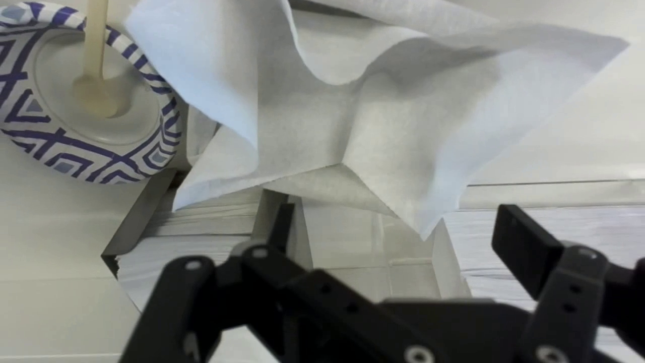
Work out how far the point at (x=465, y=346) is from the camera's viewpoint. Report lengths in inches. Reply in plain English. Roughly 3.3 in from the viewpoint.
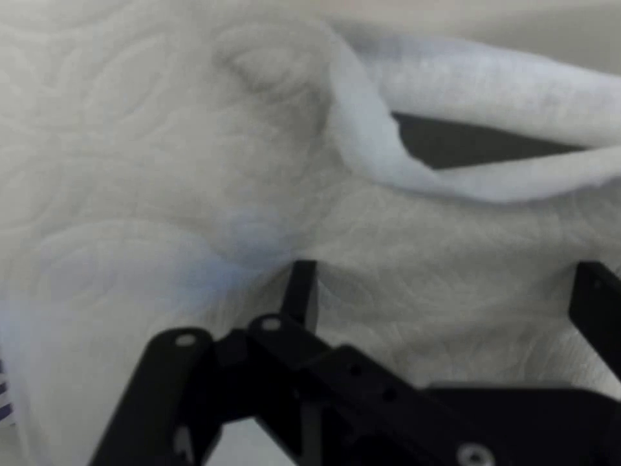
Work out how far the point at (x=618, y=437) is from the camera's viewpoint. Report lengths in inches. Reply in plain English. Roughly 2.7 in from the viewpoint.
